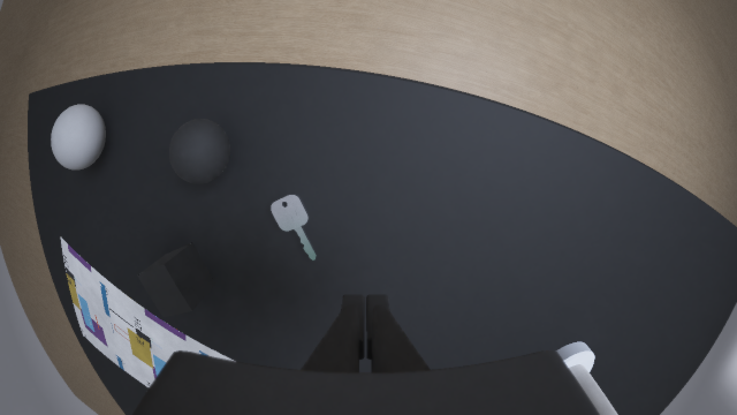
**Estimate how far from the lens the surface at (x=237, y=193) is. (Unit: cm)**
17.8

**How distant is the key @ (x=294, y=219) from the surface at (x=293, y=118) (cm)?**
6.6

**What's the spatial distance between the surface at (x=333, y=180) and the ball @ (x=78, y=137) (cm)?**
21.1

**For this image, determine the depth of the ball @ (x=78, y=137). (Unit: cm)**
12.2

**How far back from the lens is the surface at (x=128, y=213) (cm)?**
18.4

